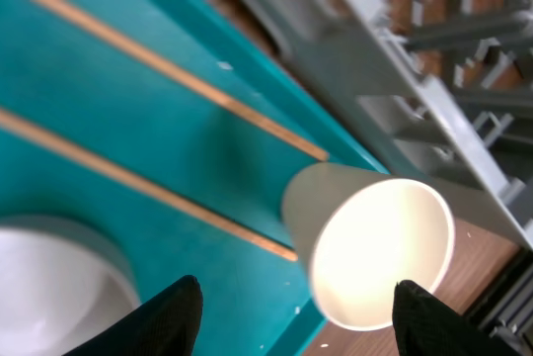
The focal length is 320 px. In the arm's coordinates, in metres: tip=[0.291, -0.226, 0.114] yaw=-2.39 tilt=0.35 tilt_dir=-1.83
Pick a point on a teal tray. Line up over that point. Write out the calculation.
Teal tray: pixel (64, 80)
Spot straight below the gripper: (243, 184)
Error right in the image ≈ -0.088 m
Error up in the image ≈ 0.062 m
Image right, in the arm's axes = (cos(yaw), sin(yaw)) = (cos(-2.39), sin(-2.39)) = (-0.731, -0.683)
Image up, in the arm's axes = (-sin(yaw), cos(yaw)) = (0.683, -0.731)
Move = error right × image right + error up × image up = -0.088 × (-0.731, -0.683) + 0.062 × (0.683, -0.731) = (0.107, 0.015) m
Goal = tip + move = (0.291, -0.226) + (0.107, 0.015) = (0.398, -0.211) m
Length of the move = √(0.107² + 0.015²) = 0.108 m
Lined up before moving (within 0.02 m)? 0.108 ≥ 0.02, so no
